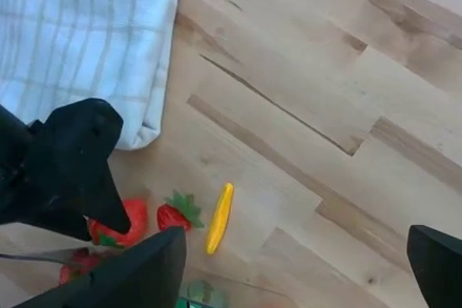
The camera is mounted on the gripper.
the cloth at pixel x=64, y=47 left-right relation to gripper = left
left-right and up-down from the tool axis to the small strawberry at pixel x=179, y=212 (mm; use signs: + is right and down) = (-95, 75)
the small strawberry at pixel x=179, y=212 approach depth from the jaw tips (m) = 0.175
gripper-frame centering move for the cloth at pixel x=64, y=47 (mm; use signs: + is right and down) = (-207, -61)
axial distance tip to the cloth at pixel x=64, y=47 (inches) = 9.5
